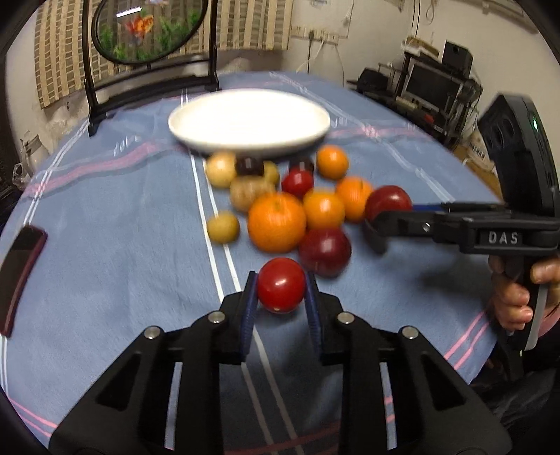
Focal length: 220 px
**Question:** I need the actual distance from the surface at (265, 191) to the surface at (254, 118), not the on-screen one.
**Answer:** 22.8 centimeters

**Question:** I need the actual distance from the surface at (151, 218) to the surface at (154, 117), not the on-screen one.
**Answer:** 30.1 centimeters

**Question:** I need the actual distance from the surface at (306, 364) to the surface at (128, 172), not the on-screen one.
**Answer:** 29.1 centimeters

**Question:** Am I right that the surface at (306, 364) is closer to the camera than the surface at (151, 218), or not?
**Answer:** Yes

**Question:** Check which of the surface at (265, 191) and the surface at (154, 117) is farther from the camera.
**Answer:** The surface at (154, 117)

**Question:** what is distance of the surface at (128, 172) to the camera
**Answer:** 22.9 centimeters

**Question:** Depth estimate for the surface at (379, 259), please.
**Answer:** 17.4 centimeters

